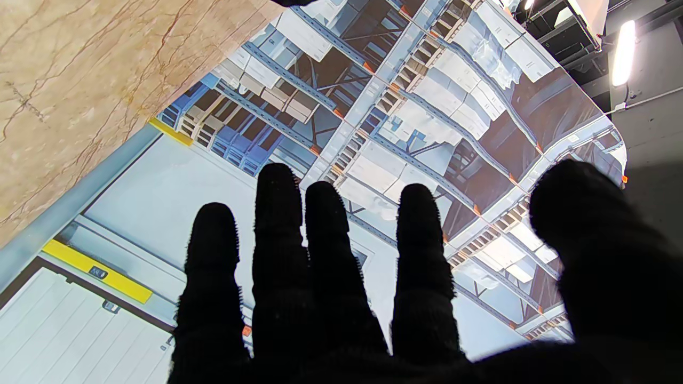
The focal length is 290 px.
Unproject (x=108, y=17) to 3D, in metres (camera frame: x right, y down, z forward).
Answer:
(-0.193, -0.144, 0.237)

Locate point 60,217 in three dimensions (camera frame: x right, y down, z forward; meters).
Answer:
(-0.364, 0.034, 0.373)

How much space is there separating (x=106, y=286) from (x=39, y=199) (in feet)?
0.430

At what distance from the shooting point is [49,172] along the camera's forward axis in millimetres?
321

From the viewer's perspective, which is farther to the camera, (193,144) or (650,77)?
(650,77)

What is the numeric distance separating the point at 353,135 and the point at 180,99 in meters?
0.305

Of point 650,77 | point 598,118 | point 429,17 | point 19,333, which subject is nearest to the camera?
point 19,333

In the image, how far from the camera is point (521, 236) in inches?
26.38

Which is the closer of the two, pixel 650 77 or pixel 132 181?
pixel 132 181

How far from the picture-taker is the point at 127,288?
1.272ft

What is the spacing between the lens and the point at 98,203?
39.7cm

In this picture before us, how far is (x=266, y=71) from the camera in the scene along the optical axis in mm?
542

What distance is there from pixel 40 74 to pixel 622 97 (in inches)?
171.47

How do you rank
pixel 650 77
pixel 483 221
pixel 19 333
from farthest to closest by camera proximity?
pixel 650 77 → pixel 483 221 → pixel 19 333

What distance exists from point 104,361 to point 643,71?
15.093ft

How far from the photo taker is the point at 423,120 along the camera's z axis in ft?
2.113

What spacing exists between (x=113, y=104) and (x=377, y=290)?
458 mm

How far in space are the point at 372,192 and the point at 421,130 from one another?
7.82 inches

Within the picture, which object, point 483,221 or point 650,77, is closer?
point 483,221

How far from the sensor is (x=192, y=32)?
360 mm

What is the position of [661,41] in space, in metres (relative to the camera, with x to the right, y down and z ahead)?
(3.332, -1.561, 2.937)

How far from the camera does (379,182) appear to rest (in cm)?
55.9

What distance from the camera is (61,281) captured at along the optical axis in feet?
1.191
